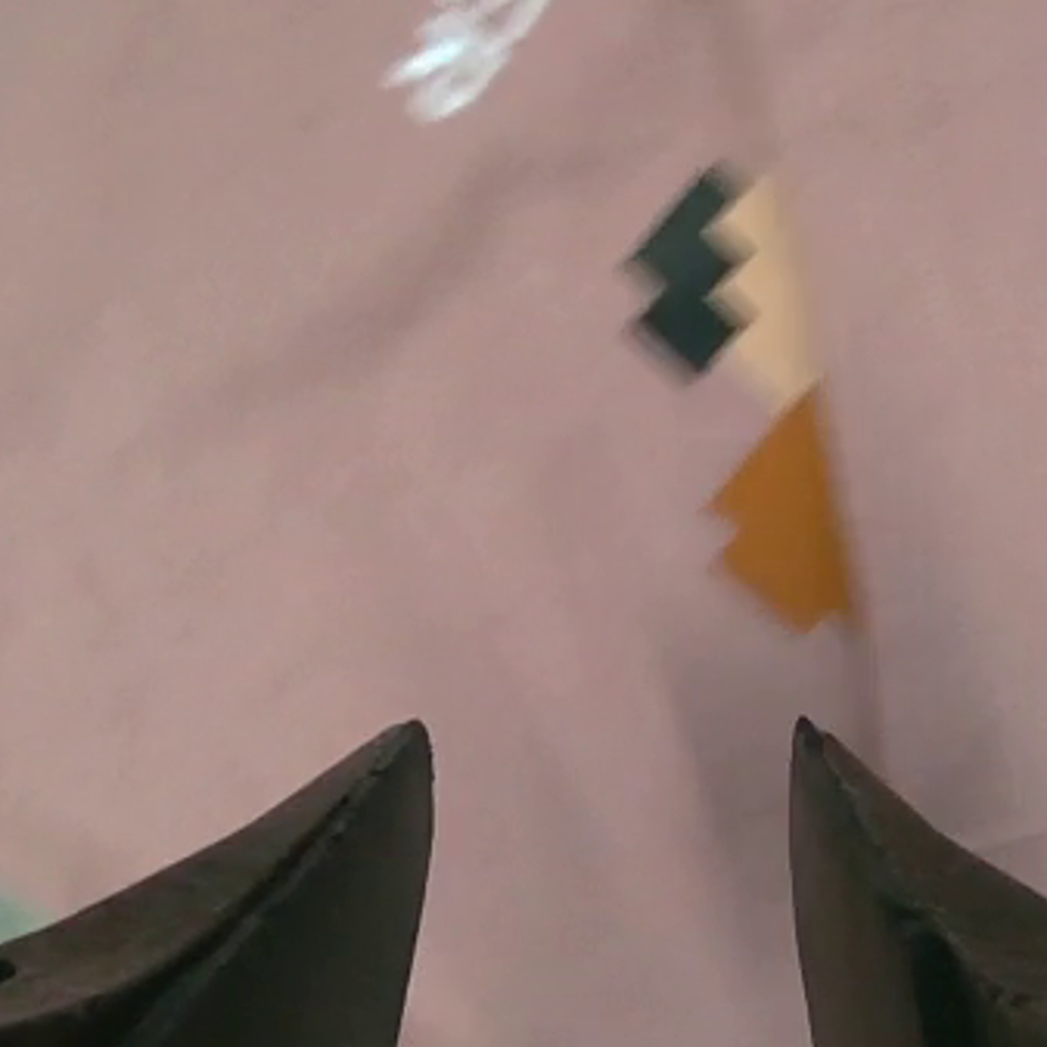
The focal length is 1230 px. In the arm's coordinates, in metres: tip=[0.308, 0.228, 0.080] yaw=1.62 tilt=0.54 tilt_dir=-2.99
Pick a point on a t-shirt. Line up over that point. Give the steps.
T-shirt: at (144, 414)
Spot straight below the gripper: (645, 581)
Error right in the picture: about -0.086 m
Error up in the picture: about 0.028 m
Picture right, in the arm's axes = (cos(yaw), sin(yaw)) = (cos(1.62), sin(1.62)) = (-0.049, 0.999)
Picture up, in the arm's axes = (-sin(yaw), cos(yaw)) = (-0.999, -0.049)
Move = error right * picture right + error up * picture up = -0.086 * (-0.049, 0.999) + 0.028 * (-0.999, -0.049) = (-0.024, -0.087) m
Target = tip + move = (0.308, 0.228) + (-0.024, -0.087) = (0.284, 0.141) m
Distance to move = sqrt((-0.024)^2 + (-0.087)^2) = 0.090 m
Lined up already (within 0.02 m)? 0.090 >= 0.02, so no
